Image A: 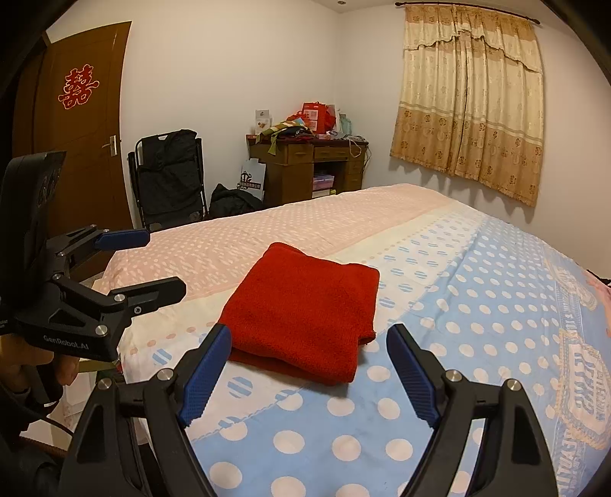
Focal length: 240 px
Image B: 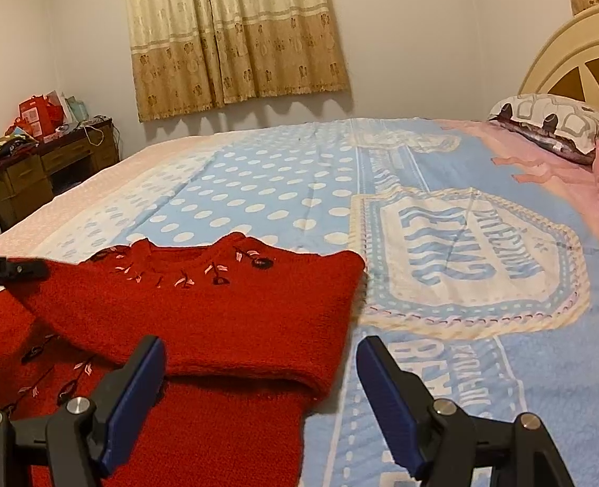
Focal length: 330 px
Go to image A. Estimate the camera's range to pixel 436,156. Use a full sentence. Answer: The camera sees pixel 436,156 at a depth of 1876 mm.
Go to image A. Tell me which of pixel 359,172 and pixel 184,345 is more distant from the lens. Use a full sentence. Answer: Measured from the camera, the farther of pixel 359,172 and pixel 184,345 is pixel 359,172.
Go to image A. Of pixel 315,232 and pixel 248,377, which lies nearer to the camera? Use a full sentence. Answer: Comparing how far pixel 315,232 and pixel 248,377 are from the camera, the nearer is pixel 248,377.
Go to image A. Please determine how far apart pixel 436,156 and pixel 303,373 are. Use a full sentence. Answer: The Euclidean distance from pixel 436,156 to pixel 303,373 measures 2358 mm.
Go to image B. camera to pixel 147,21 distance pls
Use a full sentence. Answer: From the lens, pixel 147,21 is about 1917 mm away.
